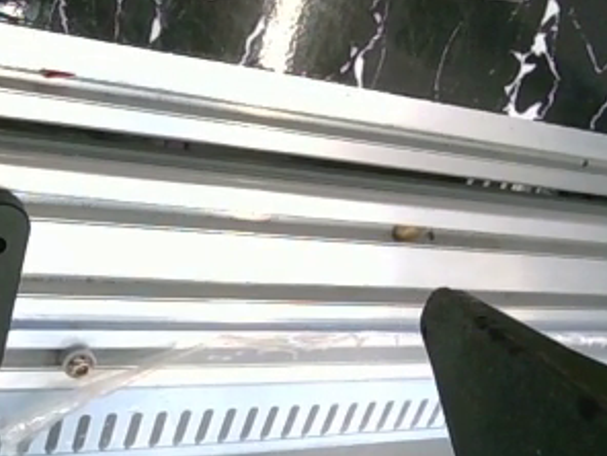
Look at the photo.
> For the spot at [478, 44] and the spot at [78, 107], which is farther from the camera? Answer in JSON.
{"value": "spot at [478, 44]"}
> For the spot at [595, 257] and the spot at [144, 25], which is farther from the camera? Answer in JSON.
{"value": "spot at [595, 257]"}
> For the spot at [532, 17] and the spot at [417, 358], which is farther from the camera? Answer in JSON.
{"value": "spot at [417, 358]"}
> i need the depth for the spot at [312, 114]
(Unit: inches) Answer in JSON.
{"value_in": 11.4}
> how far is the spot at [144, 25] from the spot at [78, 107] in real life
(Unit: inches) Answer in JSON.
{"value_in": 1.4}
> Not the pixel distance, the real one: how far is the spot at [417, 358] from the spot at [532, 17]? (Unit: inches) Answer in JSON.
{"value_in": 6.3}
